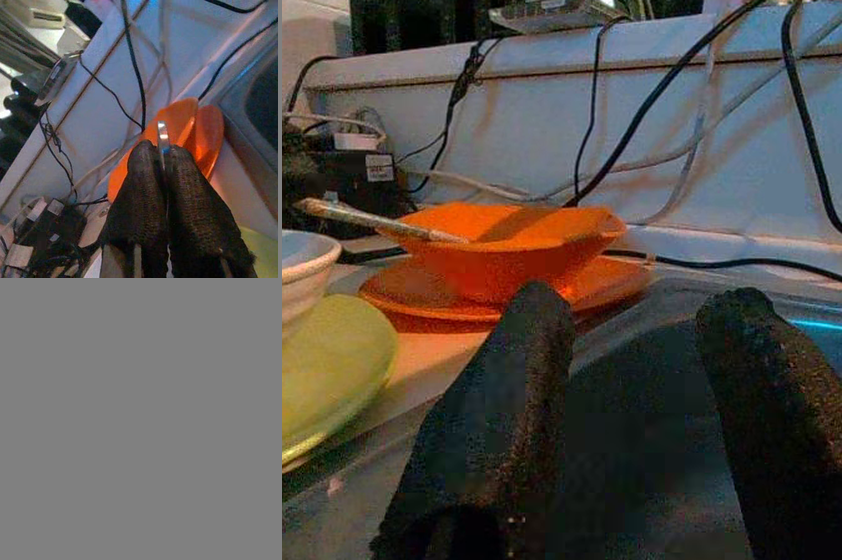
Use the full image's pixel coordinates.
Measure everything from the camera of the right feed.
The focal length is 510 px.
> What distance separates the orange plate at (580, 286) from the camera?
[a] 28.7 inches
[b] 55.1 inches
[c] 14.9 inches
c
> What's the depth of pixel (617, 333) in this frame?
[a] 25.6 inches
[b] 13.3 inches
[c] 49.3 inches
b
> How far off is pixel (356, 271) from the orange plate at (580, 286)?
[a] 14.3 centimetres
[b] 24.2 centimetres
b
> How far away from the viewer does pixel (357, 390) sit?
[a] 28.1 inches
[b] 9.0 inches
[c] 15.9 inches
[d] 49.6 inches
b
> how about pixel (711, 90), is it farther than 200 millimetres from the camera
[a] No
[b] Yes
b
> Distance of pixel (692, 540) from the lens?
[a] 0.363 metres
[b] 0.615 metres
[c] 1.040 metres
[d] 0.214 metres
a
